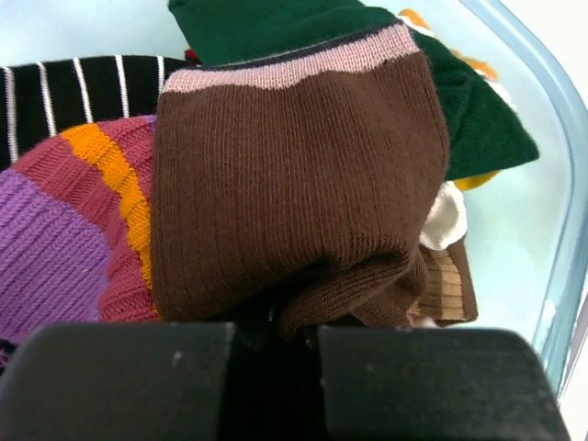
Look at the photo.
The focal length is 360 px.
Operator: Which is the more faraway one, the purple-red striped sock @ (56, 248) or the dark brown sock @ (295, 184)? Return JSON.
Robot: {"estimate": "purple-red striped sock"}
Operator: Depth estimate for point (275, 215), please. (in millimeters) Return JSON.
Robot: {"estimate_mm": 76}
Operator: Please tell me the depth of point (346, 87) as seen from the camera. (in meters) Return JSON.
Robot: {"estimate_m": 0.084}
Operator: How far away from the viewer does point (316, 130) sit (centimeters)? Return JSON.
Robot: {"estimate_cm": 8.1}
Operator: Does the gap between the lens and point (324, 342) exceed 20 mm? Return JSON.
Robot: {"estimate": true}
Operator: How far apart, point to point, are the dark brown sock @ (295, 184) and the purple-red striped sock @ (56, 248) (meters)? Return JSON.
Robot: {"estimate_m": 0.072}
